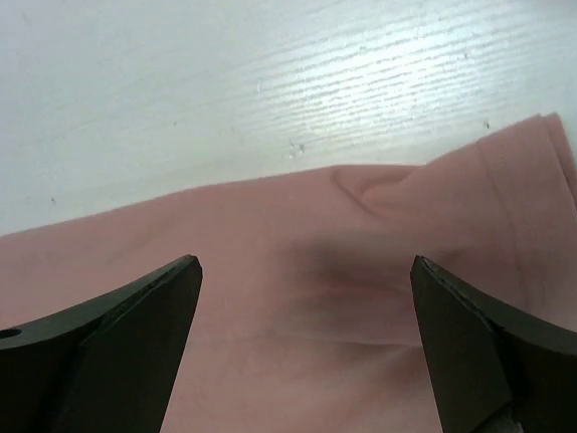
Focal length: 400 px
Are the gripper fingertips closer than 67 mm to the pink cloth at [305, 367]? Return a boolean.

false

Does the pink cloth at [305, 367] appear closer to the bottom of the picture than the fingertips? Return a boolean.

true

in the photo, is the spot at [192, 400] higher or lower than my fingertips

lower

